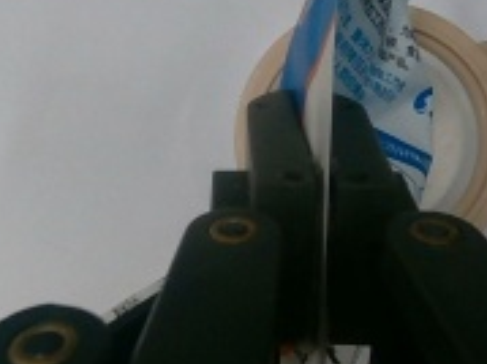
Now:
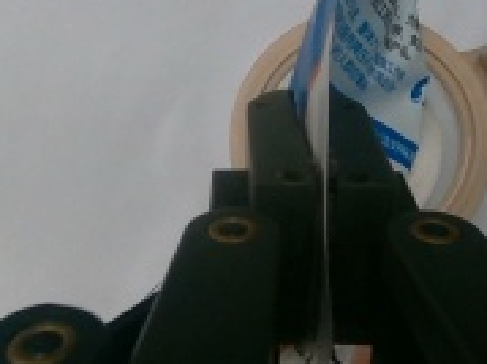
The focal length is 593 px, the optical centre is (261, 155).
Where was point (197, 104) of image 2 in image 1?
[214, 87]
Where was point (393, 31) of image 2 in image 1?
[387, 42]
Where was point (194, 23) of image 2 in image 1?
[208, 2]
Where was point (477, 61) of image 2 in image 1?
out of view
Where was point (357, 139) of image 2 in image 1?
on the gripper
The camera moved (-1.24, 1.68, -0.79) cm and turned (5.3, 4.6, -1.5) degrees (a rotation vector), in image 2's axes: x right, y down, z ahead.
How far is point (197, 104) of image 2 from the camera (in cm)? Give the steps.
In image 1: (214, 87)
Lens distortion: small
With the camera's turn undone = (214, 87) rotated by (-5.3, -4.6, 1.5) degrees = (167, 140)
Disparity in y = 140 − 104 = 36 px
Pixels from centre = 140 − 155 = -15 px
Depth = (focal length × move down − pixels from centre × move ahead) / disparity = (593 × 1.68 − (-15) × (-0.79)) / 36 = (996.24 − 11.85) / 36 = 984.39 / 36 = 27.3 cm
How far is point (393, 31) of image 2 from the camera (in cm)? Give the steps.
In image 1: (387, 42)
Lens distortion: small
With the camera's turn undone = (387, 42) rotated by (-5.3, -4.6, 1.5) degrees = (339, 102)
Disparity in y = 102 − 31 = 71 px
Pixels from centre = 102 − 155 = -53 px
Depth = (focal length × move down − pixels from centre × move ahead) / disparity = (593 × 1.68 − (-53) × (-0.79)) / 71 = (996.24 − 41.87) / 71 = 954.37 / 71 = 13.4 cm
